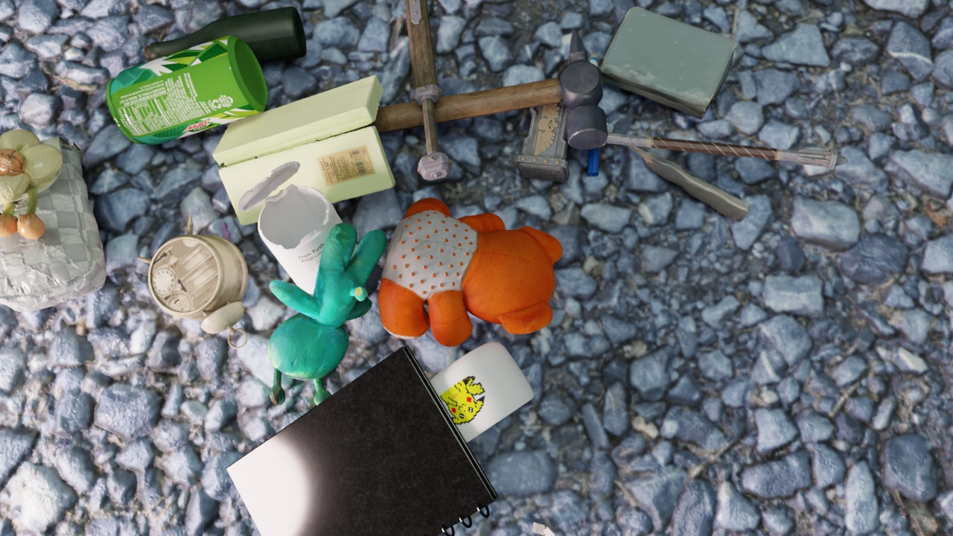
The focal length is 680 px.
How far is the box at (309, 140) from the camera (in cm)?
71.3
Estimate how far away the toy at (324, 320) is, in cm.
66.5
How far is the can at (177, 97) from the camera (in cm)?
72.9
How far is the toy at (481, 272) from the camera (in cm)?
69.3
